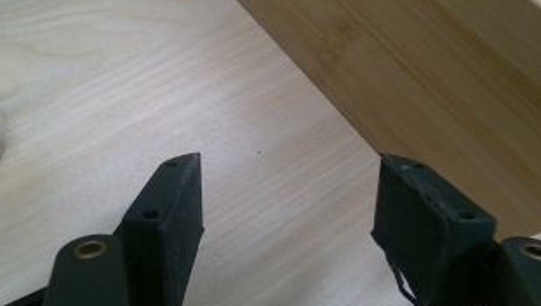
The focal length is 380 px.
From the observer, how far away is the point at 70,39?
0.491 feet

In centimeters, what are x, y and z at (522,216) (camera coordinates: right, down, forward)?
(7.5, 1.9, 11.4)

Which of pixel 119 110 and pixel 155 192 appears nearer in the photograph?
pixel 155 192

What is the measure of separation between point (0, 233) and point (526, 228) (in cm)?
15.8

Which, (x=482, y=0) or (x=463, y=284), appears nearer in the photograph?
(x=463, y=284)

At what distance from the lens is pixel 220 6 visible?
175 mm

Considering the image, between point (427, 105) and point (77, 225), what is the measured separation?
0.117 m

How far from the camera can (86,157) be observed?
0.415 feet

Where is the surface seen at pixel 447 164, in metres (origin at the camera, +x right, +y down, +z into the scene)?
(0.059, 0.004, 0.127)

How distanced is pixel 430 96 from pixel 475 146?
0.067 feet

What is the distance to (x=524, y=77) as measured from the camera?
96mm

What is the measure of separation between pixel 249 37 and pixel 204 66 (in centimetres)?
2.7

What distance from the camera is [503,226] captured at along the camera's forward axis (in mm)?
121

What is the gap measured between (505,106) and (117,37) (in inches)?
5.54

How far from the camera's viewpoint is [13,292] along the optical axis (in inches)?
4.02

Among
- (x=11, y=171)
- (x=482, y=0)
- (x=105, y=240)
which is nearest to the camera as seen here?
(x=105, y=240)

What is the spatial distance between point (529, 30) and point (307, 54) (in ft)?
0.267

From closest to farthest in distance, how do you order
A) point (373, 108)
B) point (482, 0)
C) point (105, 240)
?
1. point (105, 240)
2. point (482, 0)
3. point (373, 108)

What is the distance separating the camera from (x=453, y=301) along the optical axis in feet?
0.246

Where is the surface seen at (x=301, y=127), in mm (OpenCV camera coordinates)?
(12, -10, 150)

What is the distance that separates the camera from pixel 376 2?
121 mm

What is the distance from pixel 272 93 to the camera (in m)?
0.156
